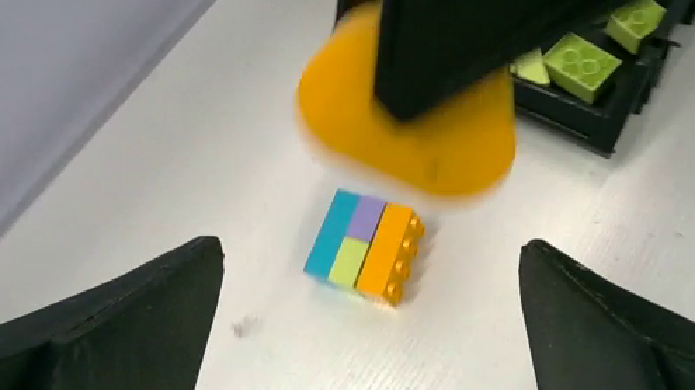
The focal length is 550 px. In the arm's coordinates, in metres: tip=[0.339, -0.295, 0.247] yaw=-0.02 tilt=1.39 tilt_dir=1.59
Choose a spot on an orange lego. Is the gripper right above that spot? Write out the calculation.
Orange lego: pixel (384, 274)
Spot straight below the gripper: (458, 386)
Gap right in the picture ~ -0.041 m
Gap up in the picture ~ 0.066 m
Picture right, in the arm's axes = (cos(yaw), sin(yaw)) = (cos(-0.02), sin(-0.02)) = (1.000, -0.020)
Picture up, in the arm's axes = (-sin(yaw), cos(yaw)) = (0.020, 1.000)
Move = gap right * picture right + gap up * picture up = -0.041 * (1.000, -0.020) + 0.066 * (0.020, 1.000) = (-0.040, 0.067) m
Target = tip + move = (0.339, -0.295) + (-0.040, 0.067) = (0.299, -0.228) m
Length of the move = sqrt((-0.040)**2 + 0.067**2) = 0.078 m
Lined up (within 0.02 m)? 0.078 >= 0.02, so no
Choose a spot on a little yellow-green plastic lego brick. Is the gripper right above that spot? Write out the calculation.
Little yellow-green plastic lego brick: pixel (580, 66)
Spot straight below the gripper: (458, 386)
Gap right in the picture ~ 0.103 m
Gap up in the picture ~ 0.209 m
Picture right, in the arm's axes = (cos(yaw), sin(yaw)) = (cos(-0.02), sin(-0.02)) = (1.000, -0.020)
Picture up, in the arm's axes = (-sin(yaw), cos(yaw)) = (0.020, 1.000)
Move = gap right * picture right + gap up * picture up = 0.103 * (1.000, -0.020) + 0.209 * (0.020, 1.000) = (0.107, 0.207) m
Target = tip + move = (0.339, -0.295) + (0.107, 0.207) = (0.446, -0.088) m
Length of the move = sqrt(0.107**2 + 0.207**2) = 0.233 m
Lined up (within 0.02 m)? 0.233 >= 0.02, so no
